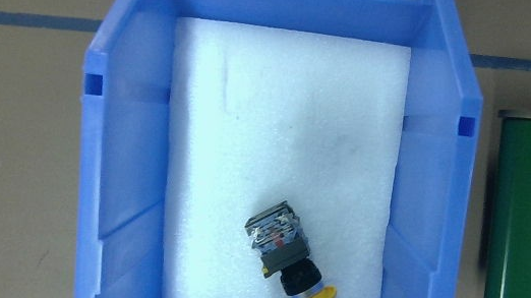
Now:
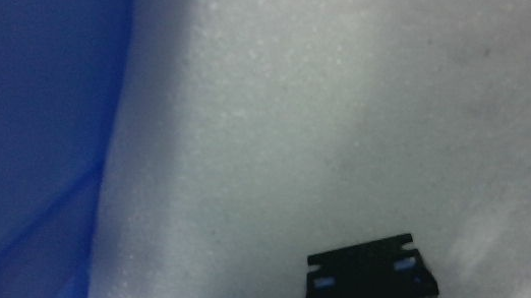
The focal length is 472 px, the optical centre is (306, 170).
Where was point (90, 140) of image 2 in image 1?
[159, 185]
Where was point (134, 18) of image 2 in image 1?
[169, 141]
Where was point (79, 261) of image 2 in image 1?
[158, 239]
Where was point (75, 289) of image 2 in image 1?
[157, 252]
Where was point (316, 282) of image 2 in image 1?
[249, 221]
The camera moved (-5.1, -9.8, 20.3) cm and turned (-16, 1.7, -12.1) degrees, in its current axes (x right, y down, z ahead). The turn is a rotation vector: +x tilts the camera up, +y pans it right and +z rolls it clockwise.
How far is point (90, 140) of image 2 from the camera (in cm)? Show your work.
In image 1: (159, 185)
Lens distortion: small
Corrected for the turn = (159, 185) rotated by (16, -1.7, 12.1) degrees = (152, 16)
Parallax in y = 16 − 140 = -124 px
Pixels from centre = 16 − 170 = -154 px
Depth = (focal length × move down − pixels from centre × move ahead) ÷ parallax = (472 × (-9.8) − (-154) × 20.3) ÷ (-124) = (-4625.6 − (-3126.2)) ÷ (-124) = -1499.4 ÷ (-124) = 12.1 cm
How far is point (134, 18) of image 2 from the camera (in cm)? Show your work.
In image 1: (169, 141)
Lens distortion: small
Corrected for the turn = (169, 141) rotated by (16, -1.7, 12.1) degrees = (168, -30)
Parallax in y = -30 − 18 = -48 px
Pixels from centre = -30 − 170 = -200 px
Depth = (focal length × move down − pixels from centre × move ahead) ÷ parallax = (472 × (-9.8) − (-200) × 20.3) ÷ (-48) = (-4625.6 − (-4060)) ÷ (-48) = -565.6 ÷ (-48) = 11.8 cm
